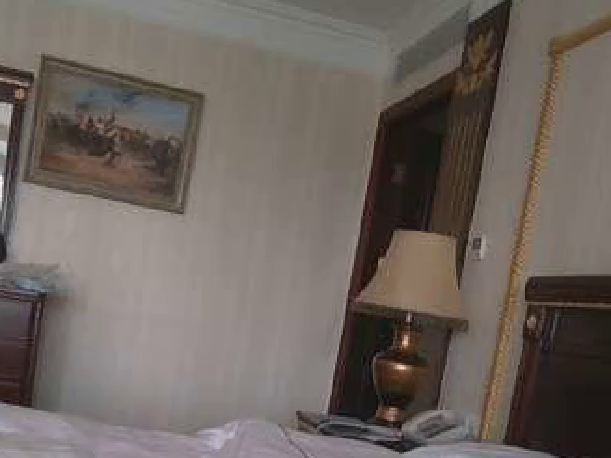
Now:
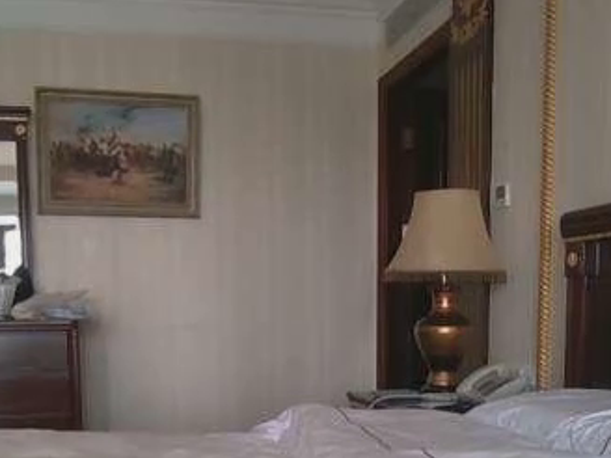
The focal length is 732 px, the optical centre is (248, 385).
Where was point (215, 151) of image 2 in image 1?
[209, 152]
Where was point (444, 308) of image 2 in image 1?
[404, 346]
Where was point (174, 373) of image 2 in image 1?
[131, 362]
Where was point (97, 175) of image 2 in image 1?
[89, 154]
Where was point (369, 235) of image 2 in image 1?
[346, 262]
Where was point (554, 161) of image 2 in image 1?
[531, 224]
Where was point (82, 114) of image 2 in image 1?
[85, 91]
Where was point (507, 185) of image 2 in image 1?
[484, 238]
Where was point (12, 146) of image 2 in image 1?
[8, 108]
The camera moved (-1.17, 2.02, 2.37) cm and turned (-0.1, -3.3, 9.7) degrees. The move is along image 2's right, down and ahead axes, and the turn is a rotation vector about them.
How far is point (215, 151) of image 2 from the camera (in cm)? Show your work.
Same point in image 1: (209, 152)
Lens distortion: small
With the camera's turn undone = (209, 152) rotated by (0.1, 3.3, -9.7) degrees = (212, 158)
Parallax in y = 158 - 151 = 7 px, too small to triangulate
Depth ≈ 377.1 cm
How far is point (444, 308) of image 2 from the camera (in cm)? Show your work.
Same point in image 1: (404, 346)
Lens distortion: small
With the camera's turn undone = (404, 346) rotated by (0.1, 3.3, -9.7) degrees = (439, 314)
Parallax in y = 314 - 308 = 6 px, too small to triangulate
Depth ≈ 266.4 cm
